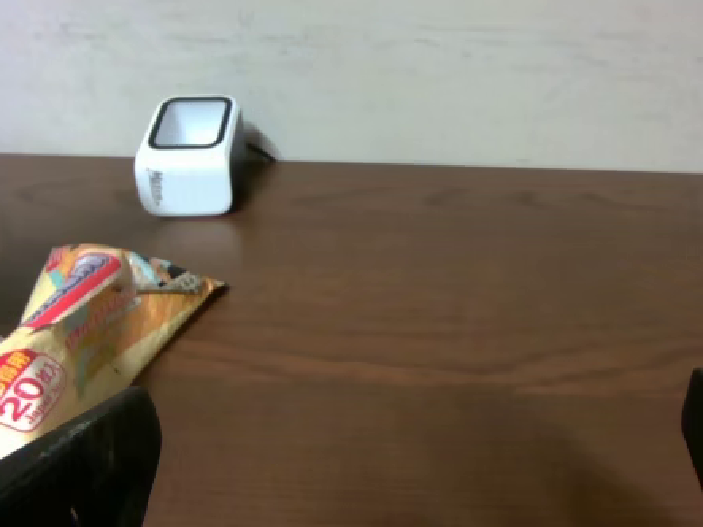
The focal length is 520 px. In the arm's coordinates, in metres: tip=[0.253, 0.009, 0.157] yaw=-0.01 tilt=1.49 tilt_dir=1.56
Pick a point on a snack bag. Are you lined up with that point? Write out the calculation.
Snack bag: pixel (113, 299)
Spot straight below the gripper: below the image
Error right in the image ≈ -0.179 m
Error up in the image ≈ 0.185 m
Image right, in the arm's axes = (cos(yaw), sin(yaw)) = (cos(-0.01), sin(-0.01)) = (1.000, -0.010)
Image up, in the arm's axes = (-sin(yaw), cos(yaw)) = (0.010, 1.000)
Move = error right × image right + error up × image up = -0.179 × (1.000, -0.010) + 0.185 × (0.010, 1.000) = (-0.177, 0.187) m
Target = tip + move = (0.253, 0.009) + (-0.177, 0.187) = (0.076, 0.196) m
Length of the move = √((-0.177)² + 0.187²) = 0.257 m
Lined up (within 0.02 m)? 0.257 ≥ 0.02, so no
